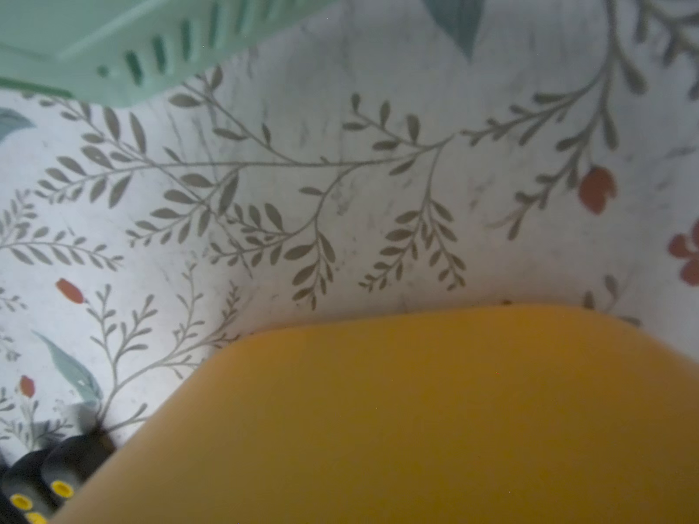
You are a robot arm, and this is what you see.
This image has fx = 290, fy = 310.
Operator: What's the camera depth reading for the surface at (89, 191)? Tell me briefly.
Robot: The surface at (89, 191) sits about 8.4 centimeters away.
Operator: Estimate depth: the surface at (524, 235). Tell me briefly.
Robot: 7.8 centimeters, roughly.
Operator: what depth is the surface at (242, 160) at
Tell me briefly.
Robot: Approximately 7.8 centimeters.
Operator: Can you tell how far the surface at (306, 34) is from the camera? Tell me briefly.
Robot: Its depth is about 6.7 centimeters.
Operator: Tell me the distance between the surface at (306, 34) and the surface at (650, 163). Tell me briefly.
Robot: They're about 8.5 centimeters apart.
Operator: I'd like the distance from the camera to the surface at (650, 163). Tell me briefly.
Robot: It's roughly 7.0 centimeters from the lens.
